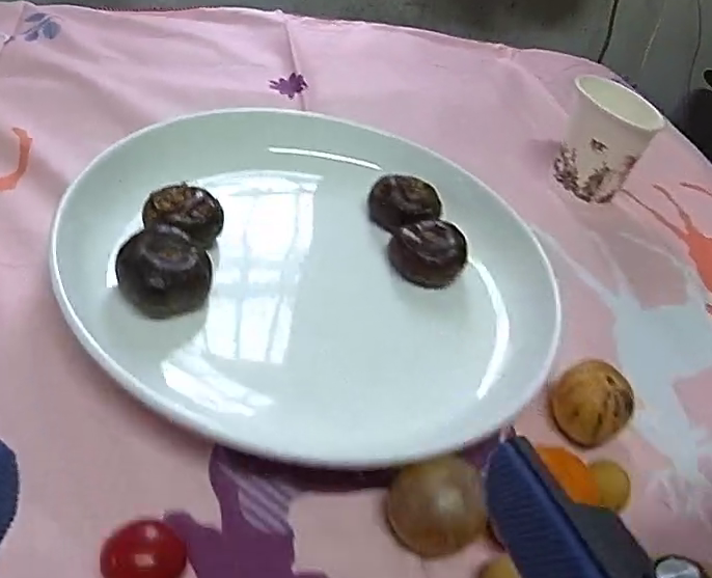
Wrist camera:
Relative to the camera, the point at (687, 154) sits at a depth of 565mm.
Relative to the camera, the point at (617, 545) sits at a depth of 85mm.
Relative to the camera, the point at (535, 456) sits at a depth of 109mm.
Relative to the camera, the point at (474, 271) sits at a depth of 362mm.
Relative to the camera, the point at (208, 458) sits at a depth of 242mm.
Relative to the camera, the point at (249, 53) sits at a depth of 502mm.
